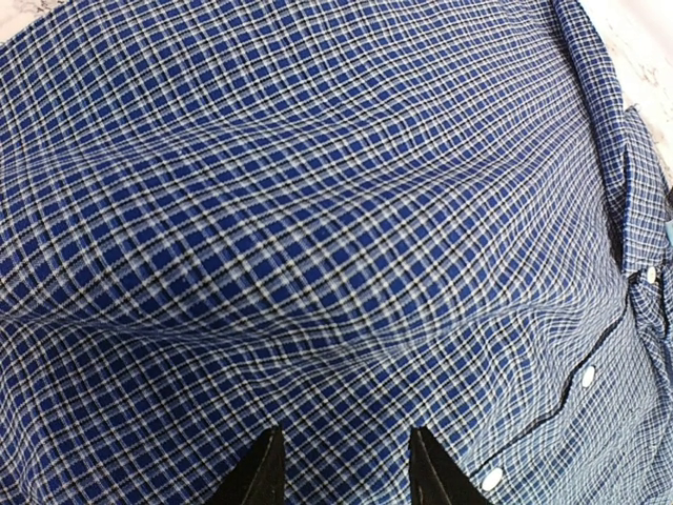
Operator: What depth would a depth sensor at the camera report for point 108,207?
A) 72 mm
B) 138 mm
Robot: A
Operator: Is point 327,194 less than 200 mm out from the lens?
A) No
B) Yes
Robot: B
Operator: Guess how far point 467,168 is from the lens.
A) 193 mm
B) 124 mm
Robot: B
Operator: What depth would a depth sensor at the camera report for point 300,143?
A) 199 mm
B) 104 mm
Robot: B
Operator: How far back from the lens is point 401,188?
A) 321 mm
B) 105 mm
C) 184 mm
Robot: B
